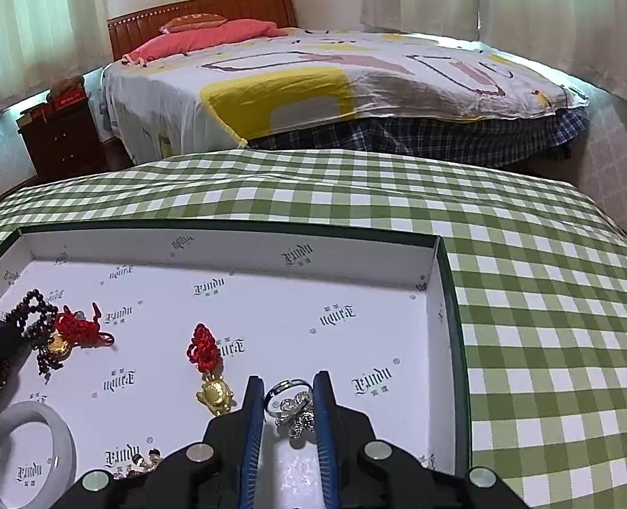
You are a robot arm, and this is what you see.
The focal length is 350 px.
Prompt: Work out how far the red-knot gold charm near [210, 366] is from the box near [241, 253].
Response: ~7.3 cm

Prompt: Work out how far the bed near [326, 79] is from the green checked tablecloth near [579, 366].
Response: ~44.7 cm

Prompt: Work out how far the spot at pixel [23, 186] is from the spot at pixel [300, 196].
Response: ~251.4 cm

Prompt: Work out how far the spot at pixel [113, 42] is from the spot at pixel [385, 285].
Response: ~241.4 cm

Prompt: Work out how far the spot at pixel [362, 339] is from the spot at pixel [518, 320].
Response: ~9.7 cm

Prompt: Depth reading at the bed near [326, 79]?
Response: ~44.5 cm

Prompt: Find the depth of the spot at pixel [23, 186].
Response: ~172.9 cm

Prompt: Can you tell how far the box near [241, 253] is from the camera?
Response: ~19.9 cm

